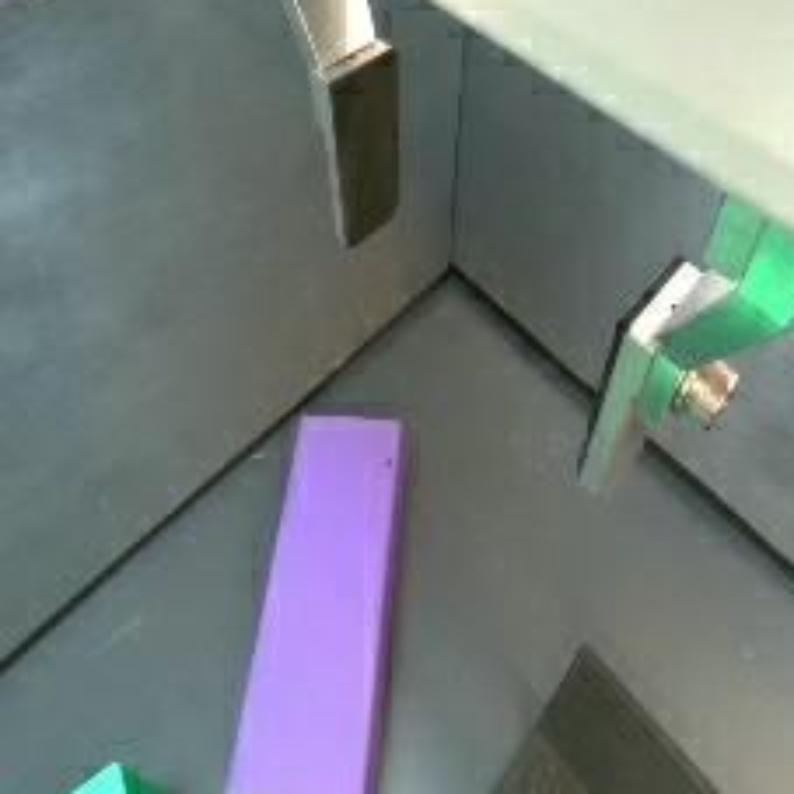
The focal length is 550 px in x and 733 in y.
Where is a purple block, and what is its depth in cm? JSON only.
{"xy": [309, 725], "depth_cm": 23.7}
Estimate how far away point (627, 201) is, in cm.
34.2
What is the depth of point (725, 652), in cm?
28.5
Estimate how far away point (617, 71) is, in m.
0.068
